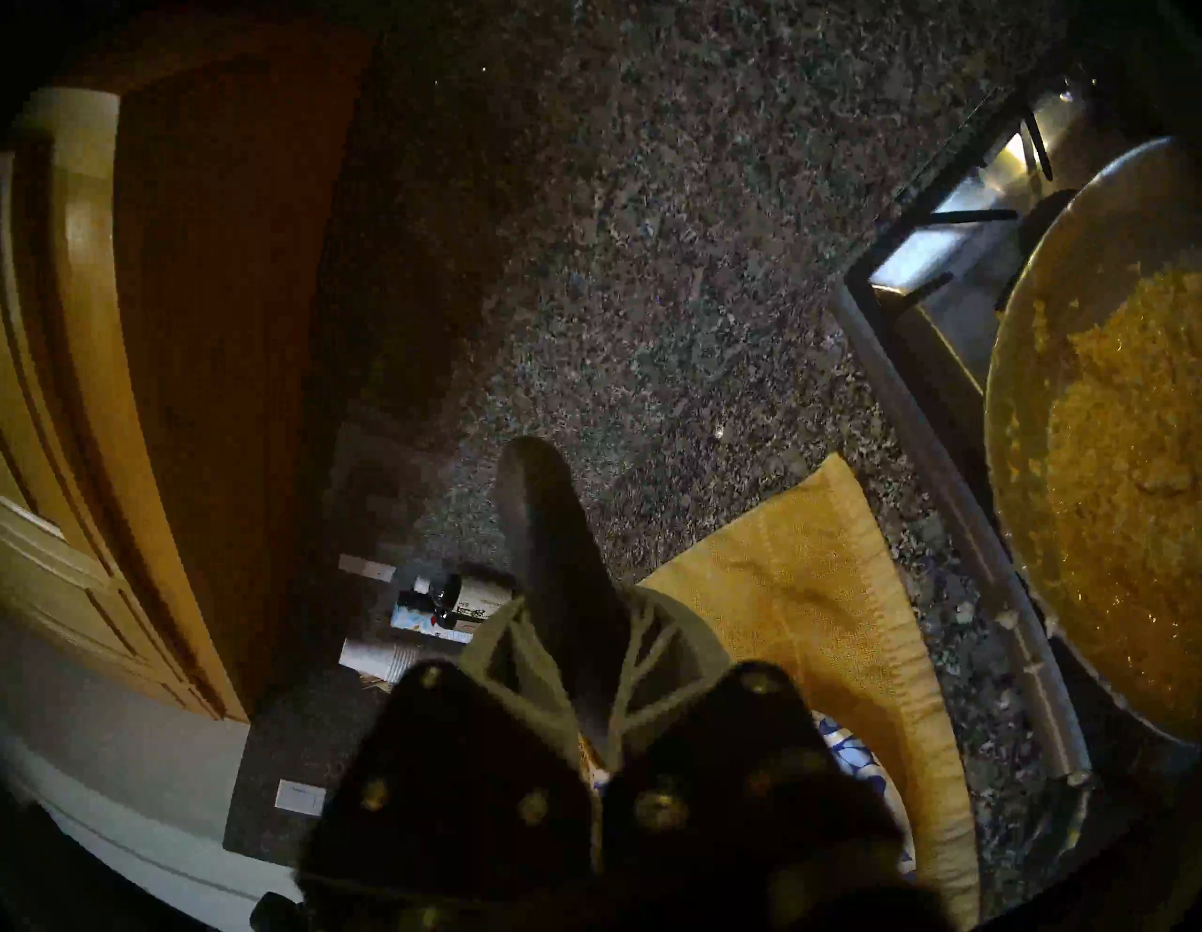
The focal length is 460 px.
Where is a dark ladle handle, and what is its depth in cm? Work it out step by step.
Position in the image: (578, 616)
Opposite edges: (527, 606), (607, 574)
Size in the image = sqrt((607 - 527)^2 + (606 - 574)^2) = 86 px
Actual size: about 1.8 cm
Depth = focal length * actual size / size in the image = 460 * 1.8 / 86 = 9.6 cm
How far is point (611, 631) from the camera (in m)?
0.096
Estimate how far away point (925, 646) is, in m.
0.248
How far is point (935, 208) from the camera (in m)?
0.303
